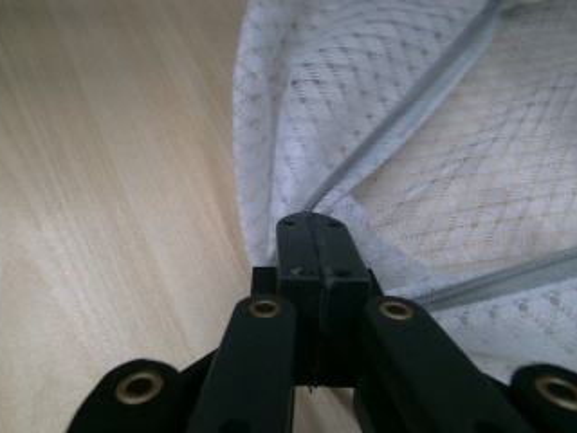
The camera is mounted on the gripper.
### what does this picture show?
it shows a black robotic gripper over a white mesh fabric item with a grey zip, on a light wood-look surface.

### Distance from point (x=327, y=226) to the grey zip near (x=399, y=136) (centimetres)? Roughly is fine.
5

### Of the two, point (x=368, y=318) and the grey zip near (x=399, y=136), which one is farther back?
grey zip near (x=399, y=136)

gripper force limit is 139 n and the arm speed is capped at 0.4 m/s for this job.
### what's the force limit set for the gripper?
139 n

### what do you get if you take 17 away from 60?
60 minus 17 is 43.

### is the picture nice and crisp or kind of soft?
it's a bit soft and grainy, though the main shapes are still easy to make out.

### Say the depth of point (x=58, y=76). (in centimetres) Roughly is fine.
14

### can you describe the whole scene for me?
a black gripper with brass-coloured rings at its joints reaches in from the bottom of the view. its closed fingers are at a piece of white mesh fabric with grey zip edging. the fabric lies on a pale wood-grain surface, which is bare on the left.

### Looking at this photo, what's the depth of point (x=60, y=313) (centimetres)? Roughly is fine.
11

